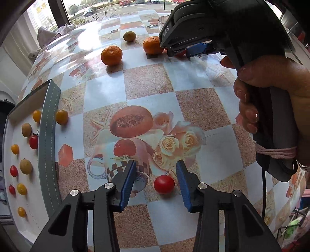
Query: How much jaw opening does the red cherry tomato at (164, 184) require in centimeters?
Result: Approx. 2.1 cm
Query: Nearer to camera: the red cherry tomato at (164, 184), or the yellow tomato at (62, 117)?
Result: The red cherry tomato
